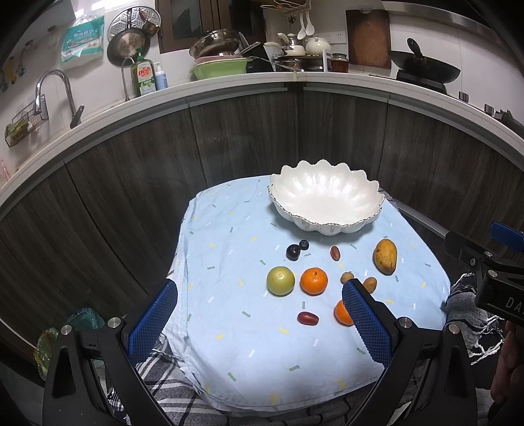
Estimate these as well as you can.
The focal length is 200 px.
Prompt: Does a 0.03 meters opening suffice to grasp the green apple across its width? True or false?
Response: false

Prompt: Any idea how far the white scalloped bowl @ [323, 197] is from the light blue cloth @ [241, 345]?
Response: 0.417 meters

Prompt: Can you tell me whether the light blue cloth or the white scalloped bowl is closer to the camera?
Response: the light blue cloth

Prompt: How far off is the green apple from whoever took this picture?
Response: 0.310 meters

